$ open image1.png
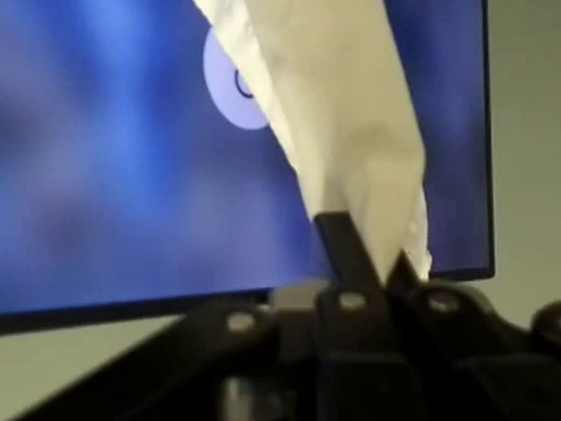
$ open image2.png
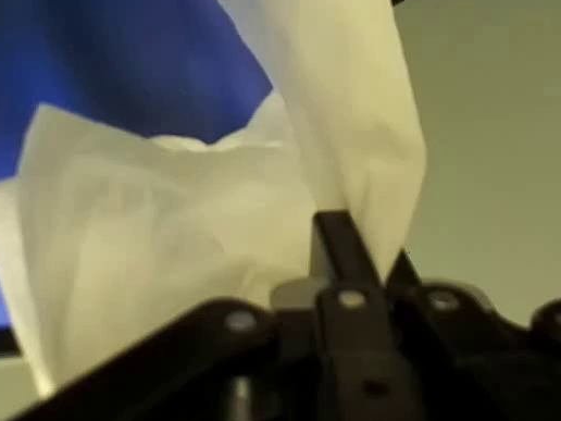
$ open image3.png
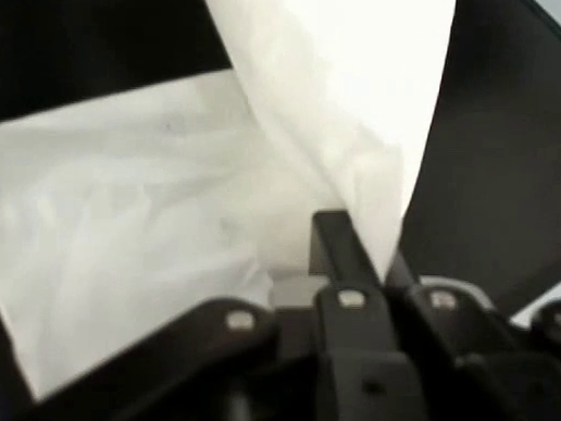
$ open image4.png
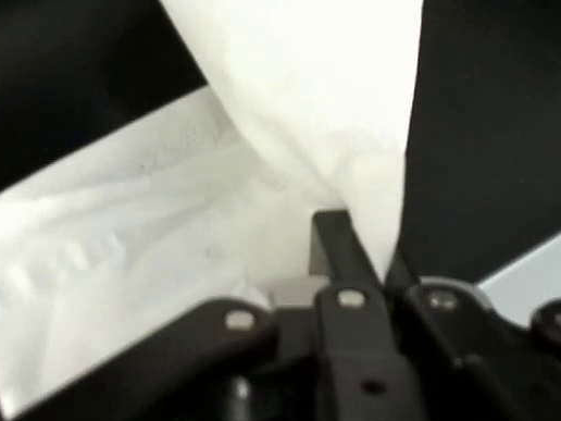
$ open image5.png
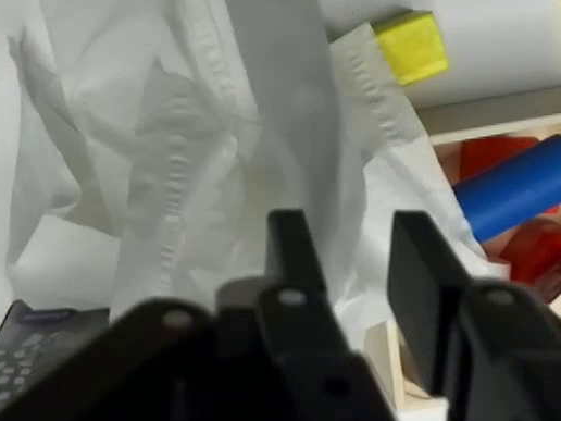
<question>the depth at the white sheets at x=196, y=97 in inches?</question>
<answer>about 15.0 in</answer>
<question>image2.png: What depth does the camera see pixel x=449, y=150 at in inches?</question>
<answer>about 88.3 in</answer>
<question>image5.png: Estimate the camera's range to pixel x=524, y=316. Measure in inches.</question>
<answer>about 5.1 in</answer>
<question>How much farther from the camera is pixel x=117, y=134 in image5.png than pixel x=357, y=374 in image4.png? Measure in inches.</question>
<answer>11.1 in</answer>
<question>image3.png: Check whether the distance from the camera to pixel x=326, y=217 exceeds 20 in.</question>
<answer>nope</answer>
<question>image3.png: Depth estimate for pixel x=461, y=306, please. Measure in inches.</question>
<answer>about 5.1 in</answer>
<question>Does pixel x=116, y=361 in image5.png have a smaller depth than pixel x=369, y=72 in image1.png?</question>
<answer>yep</answer>
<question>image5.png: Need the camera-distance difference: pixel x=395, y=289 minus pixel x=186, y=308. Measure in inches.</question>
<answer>about 2.0 in</answer>
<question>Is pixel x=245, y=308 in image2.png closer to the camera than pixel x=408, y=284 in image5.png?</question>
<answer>yep</answer>
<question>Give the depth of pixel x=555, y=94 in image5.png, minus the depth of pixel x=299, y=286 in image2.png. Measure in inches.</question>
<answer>10.4 in</answer>
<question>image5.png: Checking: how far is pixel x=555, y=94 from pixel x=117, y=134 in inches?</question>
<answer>about 8.6 in</answer>
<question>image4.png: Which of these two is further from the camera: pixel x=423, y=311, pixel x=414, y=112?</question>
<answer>pixel x=414, y=112</answer>
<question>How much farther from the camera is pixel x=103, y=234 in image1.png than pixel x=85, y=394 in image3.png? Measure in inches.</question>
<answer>4.9 in</answer>
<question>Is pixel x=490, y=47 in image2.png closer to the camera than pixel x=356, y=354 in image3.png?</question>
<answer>nope</answer>
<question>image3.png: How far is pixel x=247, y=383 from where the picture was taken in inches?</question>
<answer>about 4.7 in</answer>
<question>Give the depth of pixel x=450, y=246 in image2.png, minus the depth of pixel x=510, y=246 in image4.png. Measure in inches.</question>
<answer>74.6 in</answer>
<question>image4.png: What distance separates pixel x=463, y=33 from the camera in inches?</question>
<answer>about 9.3 in</answer>
